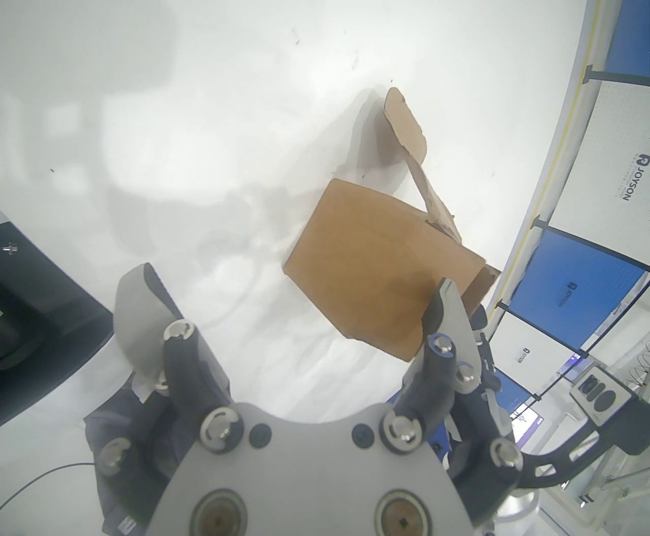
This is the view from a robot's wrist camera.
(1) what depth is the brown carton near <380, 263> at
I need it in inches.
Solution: I'd estimate 5.7 in.
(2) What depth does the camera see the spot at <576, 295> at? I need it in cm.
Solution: I'd say 256.1 cm.
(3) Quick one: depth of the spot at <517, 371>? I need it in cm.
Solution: Close to 380.2 cm.
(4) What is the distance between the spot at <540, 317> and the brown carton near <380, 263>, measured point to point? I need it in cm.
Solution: Roughly 420.6 cm in a straight line.
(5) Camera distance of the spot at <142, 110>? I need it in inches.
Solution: I'd say 4.1 in.
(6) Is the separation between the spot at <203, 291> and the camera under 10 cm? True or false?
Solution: false
